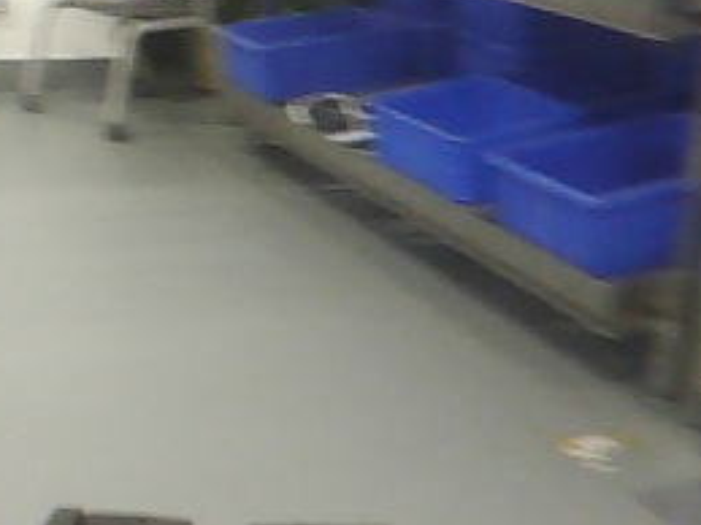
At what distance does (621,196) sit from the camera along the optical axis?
8.203 feet

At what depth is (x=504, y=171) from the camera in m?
2.687

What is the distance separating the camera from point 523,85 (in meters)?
3.154

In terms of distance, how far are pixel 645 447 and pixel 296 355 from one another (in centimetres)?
62.5

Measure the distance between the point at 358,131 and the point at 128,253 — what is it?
0.675m

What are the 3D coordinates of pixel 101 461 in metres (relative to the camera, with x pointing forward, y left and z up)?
(2.010, 0.379, -0.305)

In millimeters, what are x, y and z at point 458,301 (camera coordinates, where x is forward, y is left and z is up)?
(2809, -221, -82)

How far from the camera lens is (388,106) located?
9.821 feet

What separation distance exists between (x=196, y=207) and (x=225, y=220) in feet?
0.424

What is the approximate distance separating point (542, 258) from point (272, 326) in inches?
21.21

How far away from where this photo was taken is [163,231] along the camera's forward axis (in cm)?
304.3

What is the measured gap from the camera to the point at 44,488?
1.922m

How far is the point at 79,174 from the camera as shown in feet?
11.155

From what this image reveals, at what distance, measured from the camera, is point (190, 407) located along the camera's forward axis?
221.6 centimetres

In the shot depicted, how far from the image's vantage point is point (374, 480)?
2.060 metres

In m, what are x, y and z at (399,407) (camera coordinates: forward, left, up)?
(2.305, -0.082, -0.248)
